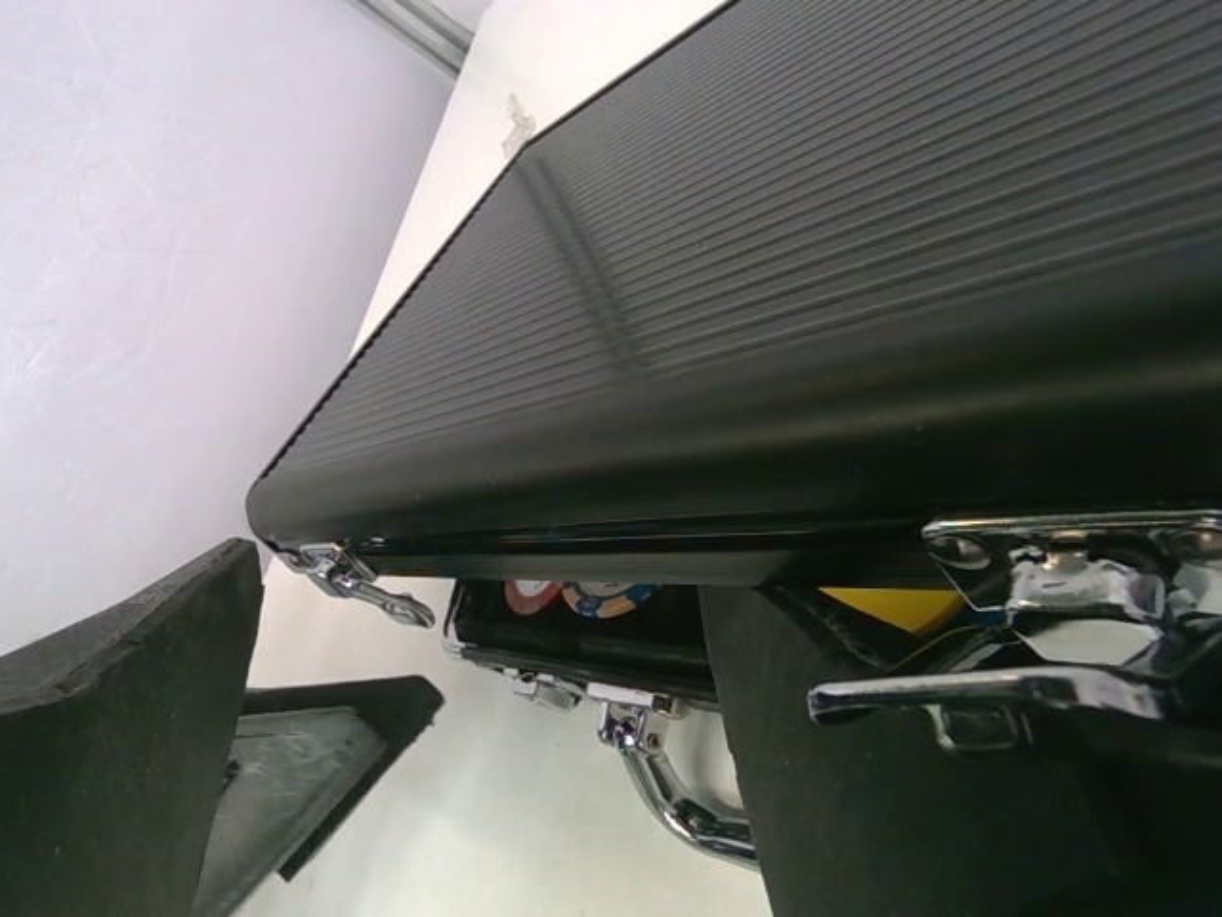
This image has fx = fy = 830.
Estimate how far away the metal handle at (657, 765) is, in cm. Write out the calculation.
Physical size ≈ 5.1 cm
Opposite edges: (607, 703), (737, 863)
Apparent size = √((737 - 607)² + (863 - 703)²) = 206 px
Depth = focal length × physical size / apparent size = 830 × 5.1 / 206 = 20.5 cm
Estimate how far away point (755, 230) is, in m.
0.13
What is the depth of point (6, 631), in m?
0.58
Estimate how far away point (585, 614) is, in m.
0.25
